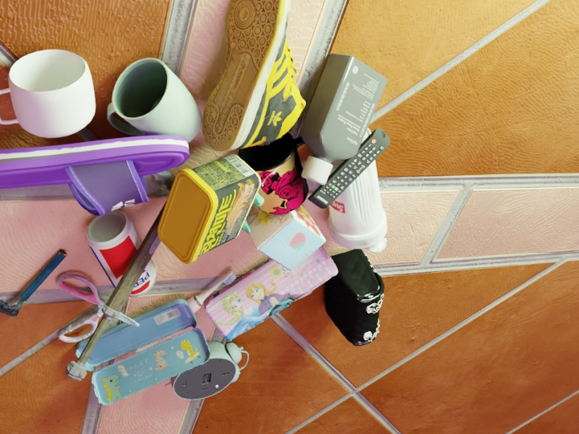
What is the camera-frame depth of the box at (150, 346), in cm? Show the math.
Edges: (91, 383), (202, 333)
Physical size across the line of sight: about 20.5 cm
Size in pixels = sqrt((202 - 91)^2 + (383 - 333)^2) = 122 px
Focal length: about 740 px
Distance from the camera = focal length * physical size / size in pixels = 740 * 20.5 / 122 = 124.3 cm
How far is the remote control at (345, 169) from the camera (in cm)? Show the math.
Edges: (315, 205), (386, 133)
Physical size across the line of sight: about 14.5 cm
Size in pixels = sqrt((386 - 315)^2 + (205 - 133)^2) = 101 px
Distance from the camera = focal length * physical size / size in pixels = 740 * 14.5 / 101 = 106.2 cm
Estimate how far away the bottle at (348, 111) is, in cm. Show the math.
Edges: (358, 60), (307, 179)
Physical size across the line of sight: about 18.0 cm
Size in pixels = sqrt((358 - 307)^2 + (179 - 60)^2) = 129 px
Distance from the camera = focal length * physical size / size in pixels = 740 * 18.0 / 129 = 103.3 cm
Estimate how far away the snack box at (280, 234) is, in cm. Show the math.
Edges: (253, 208), (299, 265)
Physical size across the line of sight: about 11.3 cm
Size in pixels = sqrt((299 - 253)^2 + (265 - 208)^2) = 73 px
Distance from the camera = focal length * physical size / size in pixels = 740 * 11.3 / 73 = 114.5 cm
